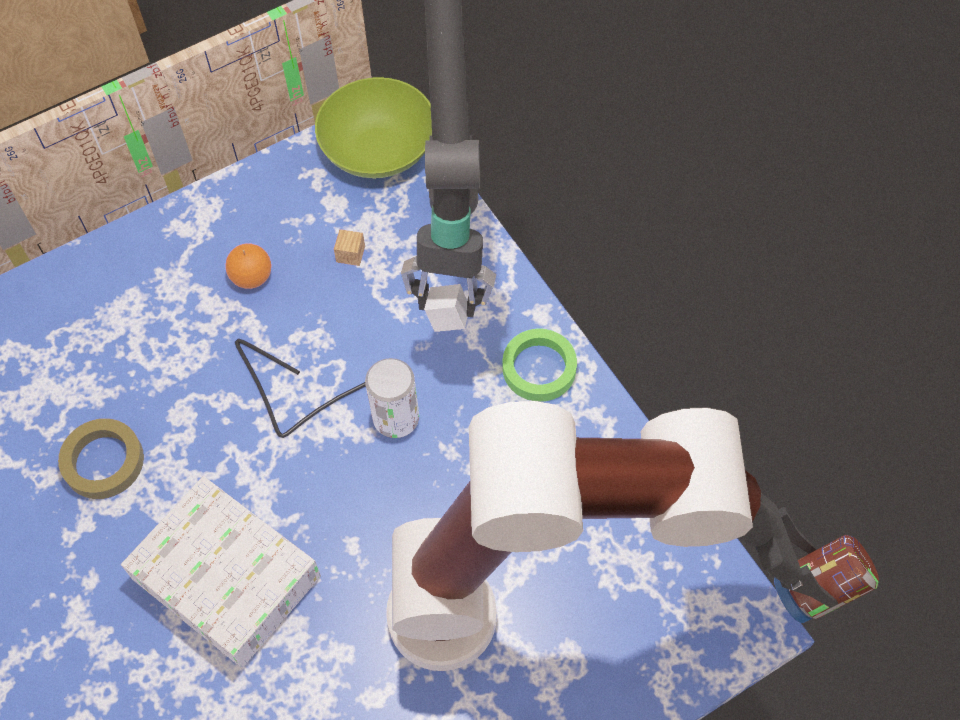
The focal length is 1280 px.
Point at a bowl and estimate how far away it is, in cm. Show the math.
Pixel: (374, 127)
Endpoints: (373, 78), (373, 177)
Apparent size = 177 - 78 = 99 px
Actual size ≈ 16.4 cm
Distance from the camera = focal length · actual size / apparent size = 1280 · 16.4 / 99 = 212.0 cm
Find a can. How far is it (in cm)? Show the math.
Pixel: (392, 397)
Endpoints: (369, 402), (416, 393)
Apparent size = √((416 - 369)² + (402 - 393)²) = 48 px
Actual size ≈ 6.4 cm
Distance from the camera = focal length · actual size / apparent size = 1280 · 6.4 / 48 = 170.7 cm
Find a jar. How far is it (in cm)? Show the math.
Pixel: (834, 575)
Endpoints: (812, 553), (839, 606)
Apparent size = √((839 - 812)² + (606 - 553)²) = 59 px
Actual size ≈ 7.1 cm
Distance from the camera = focal length · actual size / apparent size = 1280 · 7.1 / 59 = 154.0 cm
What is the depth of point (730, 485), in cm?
134.0
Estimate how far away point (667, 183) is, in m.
3.040
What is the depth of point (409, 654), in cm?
162.7
